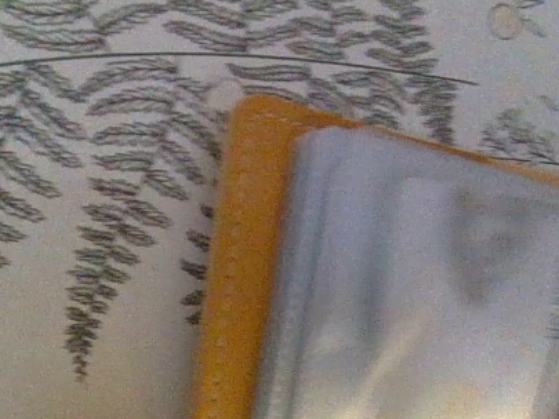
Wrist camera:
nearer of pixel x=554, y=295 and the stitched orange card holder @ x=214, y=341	stitched orange card holder @ x=214, y=341
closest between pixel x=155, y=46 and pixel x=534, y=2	pixel x=155, y=46
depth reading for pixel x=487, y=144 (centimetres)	12.2
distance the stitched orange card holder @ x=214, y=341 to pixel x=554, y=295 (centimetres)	7.3
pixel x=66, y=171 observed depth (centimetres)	8.6
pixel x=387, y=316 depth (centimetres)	9.7
